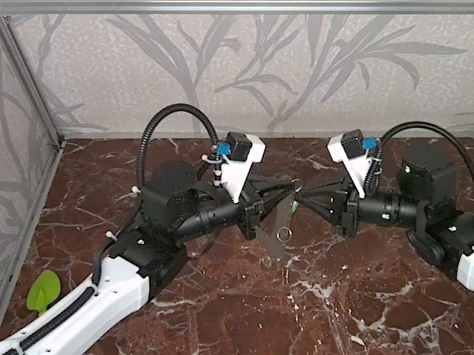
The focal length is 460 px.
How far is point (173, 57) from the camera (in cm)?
108.9
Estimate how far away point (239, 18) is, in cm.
101.4
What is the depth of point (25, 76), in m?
1.079
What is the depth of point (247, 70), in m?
1.123
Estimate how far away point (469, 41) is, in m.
1.068
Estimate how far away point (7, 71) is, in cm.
105.7
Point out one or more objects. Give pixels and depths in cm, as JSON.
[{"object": "aluminium frame crossbar", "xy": [1, 4], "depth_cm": 96.0}]
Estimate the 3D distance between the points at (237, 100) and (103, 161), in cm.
38.7
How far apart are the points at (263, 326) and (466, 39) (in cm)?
80.1
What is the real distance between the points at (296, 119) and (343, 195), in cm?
61.3
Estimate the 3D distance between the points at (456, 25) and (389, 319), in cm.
67.1
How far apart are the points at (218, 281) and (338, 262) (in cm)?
26.6
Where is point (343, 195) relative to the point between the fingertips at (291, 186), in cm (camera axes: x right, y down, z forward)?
7.3, 1.3, -3.5
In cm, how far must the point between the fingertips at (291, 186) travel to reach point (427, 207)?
19.8
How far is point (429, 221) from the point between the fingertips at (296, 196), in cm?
20.1
